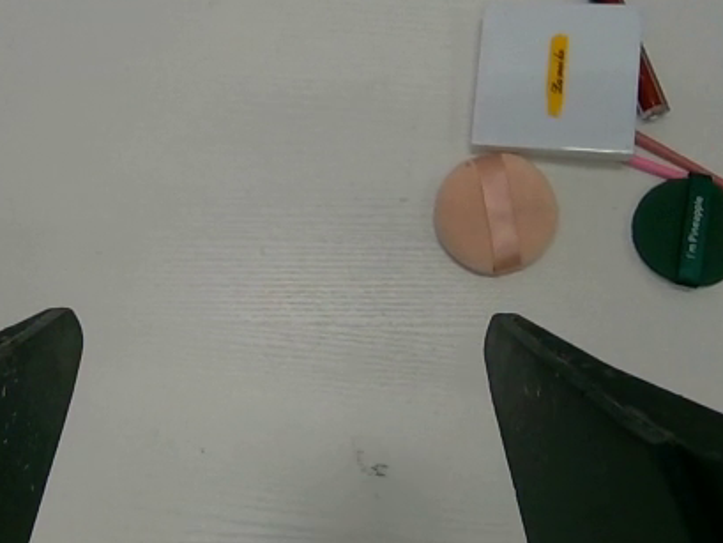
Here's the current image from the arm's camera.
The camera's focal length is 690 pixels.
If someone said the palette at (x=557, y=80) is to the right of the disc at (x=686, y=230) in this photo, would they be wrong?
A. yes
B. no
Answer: A. yes
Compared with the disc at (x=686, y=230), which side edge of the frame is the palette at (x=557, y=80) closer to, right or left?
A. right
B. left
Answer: B. left
